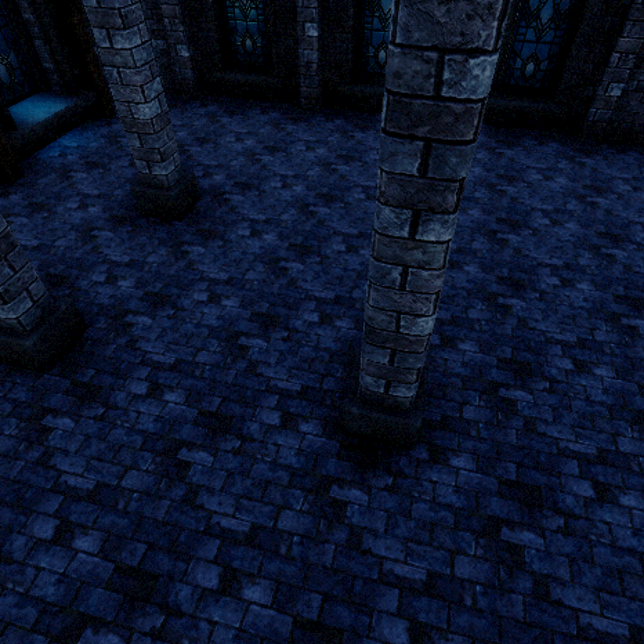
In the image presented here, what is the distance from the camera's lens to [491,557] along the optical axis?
3.60 meters

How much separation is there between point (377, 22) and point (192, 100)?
4573 millimetres

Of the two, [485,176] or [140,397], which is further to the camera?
[485,176]

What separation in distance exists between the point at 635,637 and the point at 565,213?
594cm

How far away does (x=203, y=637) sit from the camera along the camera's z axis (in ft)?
10.7

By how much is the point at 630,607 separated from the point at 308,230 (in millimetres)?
5667

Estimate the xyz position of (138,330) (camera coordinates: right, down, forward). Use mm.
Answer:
(-2206, 104, 5403)

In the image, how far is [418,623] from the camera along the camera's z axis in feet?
10.8

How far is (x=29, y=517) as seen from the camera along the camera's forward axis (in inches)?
153

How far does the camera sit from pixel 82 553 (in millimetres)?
3675

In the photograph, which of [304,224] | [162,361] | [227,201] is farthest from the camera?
[227,201]

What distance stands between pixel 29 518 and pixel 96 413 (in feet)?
3.49

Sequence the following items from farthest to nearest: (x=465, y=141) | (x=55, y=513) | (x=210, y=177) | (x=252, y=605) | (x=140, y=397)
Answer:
(x=210, y=177)
(x=140, y=397)
(x=55, y=513)
(x=252, y=605)
(x=465, y=141)

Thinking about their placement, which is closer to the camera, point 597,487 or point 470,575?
point 470,575

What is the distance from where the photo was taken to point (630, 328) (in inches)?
211

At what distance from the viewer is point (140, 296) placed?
19.1ft

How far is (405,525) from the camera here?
3.78 m

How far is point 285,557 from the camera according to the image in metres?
3.62

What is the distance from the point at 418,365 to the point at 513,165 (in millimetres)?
6502

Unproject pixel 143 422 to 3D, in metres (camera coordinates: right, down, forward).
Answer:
(-1.81, 1.01, 4.52)

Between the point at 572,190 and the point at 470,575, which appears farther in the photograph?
the point at 572,190

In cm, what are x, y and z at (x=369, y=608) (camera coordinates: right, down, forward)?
(37, 219, 336)

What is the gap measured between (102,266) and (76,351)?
159 cm
